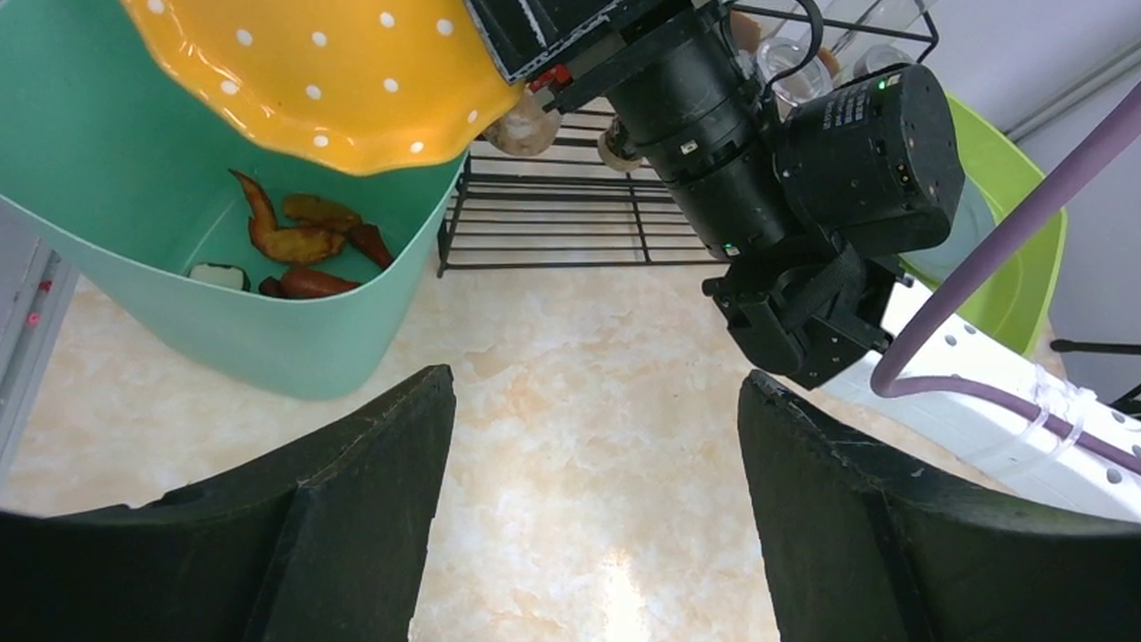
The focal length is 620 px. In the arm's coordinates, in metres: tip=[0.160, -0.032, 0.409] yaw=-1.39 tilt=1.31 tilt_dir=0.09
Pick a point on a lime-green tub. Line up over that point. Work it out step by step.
Lime-green tub: at (107, 154)
Going straight down, the gripper lands at: (428, 522)
Gap right in the image ≈ -0.232 m
Gap up in the image ≈ 0.195 m
Image right, in the arm's axes = (cos(yaw), sin(yaw)) = (cos(-1.39), sin(-1.39)) = (0.180, -0.984)
Image up, in the arm's axes = (-sin(yaw), cos(yaw)) = (0.984, 0.180)
Move = gap right × image right + gap up × image up = -0.232 × (0.180, -0.984) + 0.195 × (0.984, 0.180) = (0.150, 0.263) m
New position = tip + move = (0.160, -0.032) + (0.150, 0.263) = (0.310, 0.231) m
Distance to move = √(0.150² + 0.263²) = 0.303 m
Already lined up (within 0.02 m)? 0.303 ≥ 0.02, so no
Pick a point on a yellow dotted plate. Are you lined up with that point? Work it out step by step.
Yellow dotted plate: at (330, 52)
Going straight down, the gripper lands at: (428, 522)
Gap right in the image ≈ -0.093 m
Gap up in the image ≈ 0.177 m
Image right, in the arm's axes = (cos(yaw), sin(yaw)) = (cos(-1.39), sin(-1.39)) = (0.180, -0.984)
Image up, in the arm's axes = (-sin(yaw), cos(yaw)) = (0.984, 0.180)
Move = gap right × image right + gap up × image up = -0.093 × (0.180, -0.984) + 0.177 × (0.984, 0.180) = (0.157, 0.123) m
New position = tip + move = (0.160, -0.032) + (0.157, 0.123) = (0.317, 0.091) m
Distance to move = √(0.157² + 0.123²) = 0.199 m
Lined up (within 0.02 m)? 0.199 ≥ 0.02, so no
